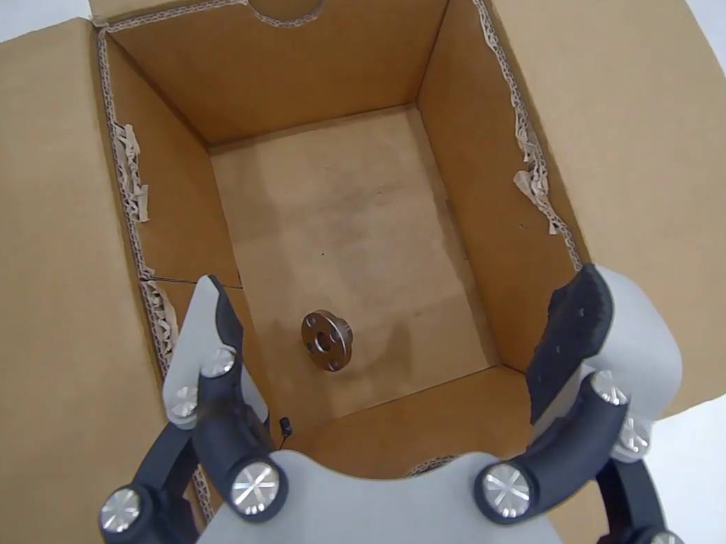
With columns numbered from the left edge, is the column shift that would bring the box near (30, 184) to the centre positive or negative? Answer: positive
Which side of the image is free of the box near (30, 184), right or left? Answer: right
